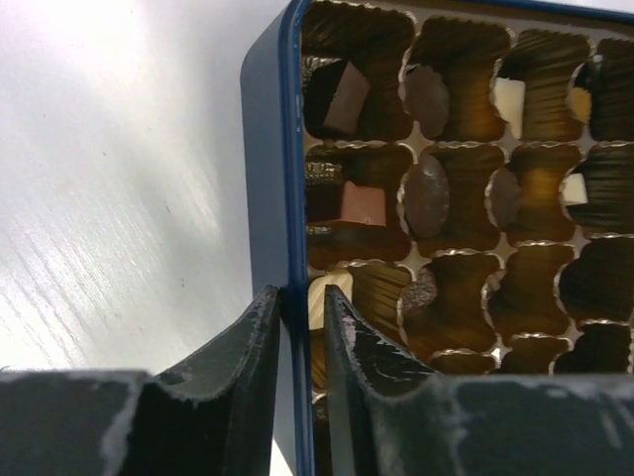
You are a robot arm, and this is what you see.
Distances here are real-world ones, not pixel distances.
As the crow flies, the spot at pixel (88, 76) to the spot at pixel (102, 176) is 4 cm.
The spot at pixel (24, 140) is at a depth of 15 cm.
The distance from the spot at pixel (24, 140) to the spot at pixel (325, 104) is 11 cm.
